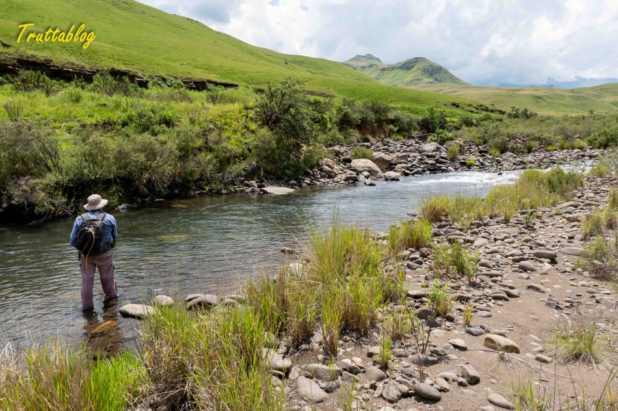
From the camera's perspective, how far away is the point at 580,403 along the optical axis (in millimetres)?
2861

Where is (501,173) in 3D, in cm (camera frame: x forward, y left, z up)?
(2658, -1505, 249)

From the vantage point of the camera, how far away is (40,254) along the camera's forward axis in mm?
10305

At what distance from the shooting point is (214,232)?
12609 mm

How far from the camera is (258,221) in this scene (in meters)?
14.2

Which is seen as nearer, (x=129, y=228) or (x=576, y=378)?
(x=576, y=378)

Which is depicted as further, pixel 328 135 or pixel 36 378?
pixel 328 135

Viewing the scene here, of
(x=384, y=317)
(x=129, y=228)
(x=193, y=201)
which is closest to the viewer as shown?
(x=384, y=317)

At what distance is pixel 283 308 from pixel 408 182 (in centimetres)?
2148

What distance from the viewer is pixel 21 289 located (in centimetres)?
787

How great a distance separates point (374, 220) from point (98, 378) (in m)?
11.3

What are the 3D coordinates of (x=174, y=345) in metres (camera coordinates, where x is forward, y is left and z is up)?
(3.56, 1.41, -1.47)

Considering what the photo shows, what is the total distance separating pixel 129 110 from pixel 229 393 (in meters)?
26.1

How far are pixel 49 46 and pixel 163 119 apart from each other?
2058 inches

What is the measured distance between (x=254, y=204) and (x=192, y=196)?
15.3 ft

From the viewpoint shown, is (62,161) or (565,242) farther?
(62,161)

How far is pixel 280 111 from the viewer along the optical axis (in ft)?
92.5

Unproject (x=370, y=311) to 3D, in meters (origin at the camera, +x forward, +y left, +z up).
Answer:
(4.75, -0.86, -1.49)

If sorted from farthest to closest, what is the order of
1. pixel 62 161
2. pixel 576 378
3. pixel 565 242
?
pixel 62 161 → pixel 565 242 → pixel 576 378

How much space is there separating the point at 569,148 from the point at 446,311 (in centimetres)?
4394

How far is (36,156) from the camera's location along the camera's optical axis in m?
15.4

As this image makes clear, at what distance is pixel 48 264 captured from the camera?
31.2ft

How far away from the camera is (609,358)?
345 cm
